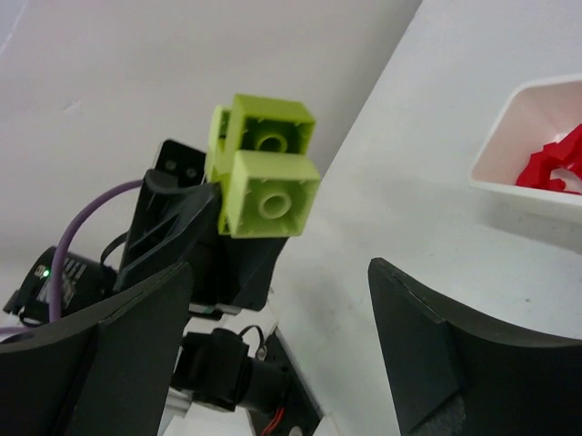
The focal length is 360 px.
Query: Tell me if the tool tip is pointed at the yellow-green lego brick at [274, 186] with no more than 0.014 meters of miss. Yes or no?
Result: no
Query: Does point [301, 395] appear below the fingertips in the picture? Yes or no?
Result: yes
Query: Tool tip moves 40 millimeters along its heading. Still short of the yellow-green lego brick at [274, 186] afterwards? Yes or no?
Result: no
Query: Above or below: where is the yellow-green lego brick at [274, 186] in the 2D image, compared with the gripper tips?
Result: above
